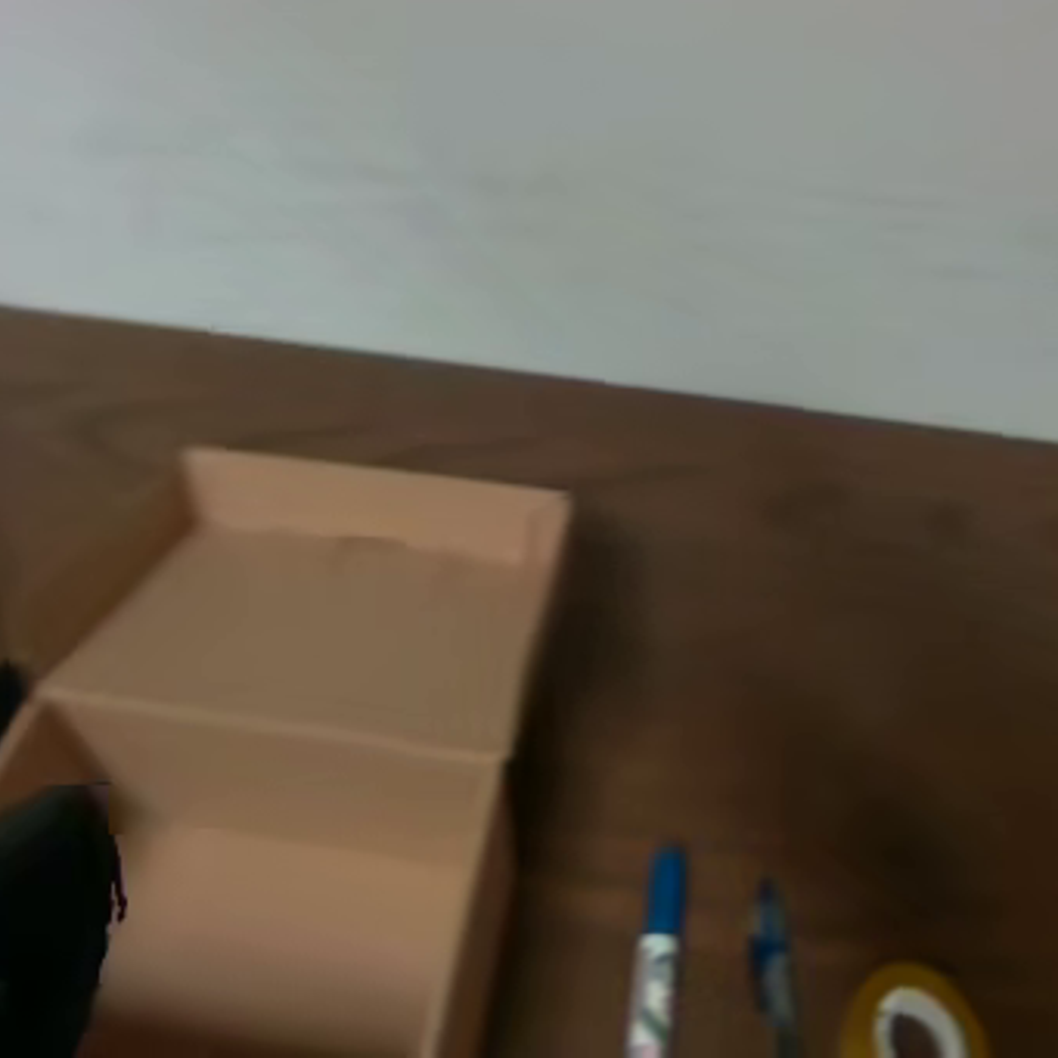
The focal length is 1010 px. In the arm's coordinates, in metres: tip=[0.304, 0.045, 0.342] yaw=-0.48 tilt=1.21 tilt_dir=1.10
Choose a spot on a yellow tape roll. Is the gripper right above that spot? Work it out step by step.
Yellow tape roll: at (916, 985)
Spot straight below the gripper: below the picture
Offset right in the picture ≈ 0.123 m
Offset up in the picture ≈ 0.102 m
Picture right, in the arm's axes = (cos(yaw), sin(yaw)) = (cos(-0.48), sin(-0.48)) = (0.887, -0.462)
Picture up, in the arm's axes = (-sin(yaw), cos(yaw)) = (0.462, 0.887)
Move = offset right × picture right + offset up × picture up = 0.123 × (0.887, -0.462) + 0.102 × (0.462, 0.887) = (0.156, 0.034) m
Target = tip + move = (0.304, 0.045) + (0.156, 0.034) = (0.460, 0.079) m
Length of the move = √(0.156² + 0.034²) = 0.160 m
Lined up (within 0.02 m)? 0.160 ≥ 0.02, so no
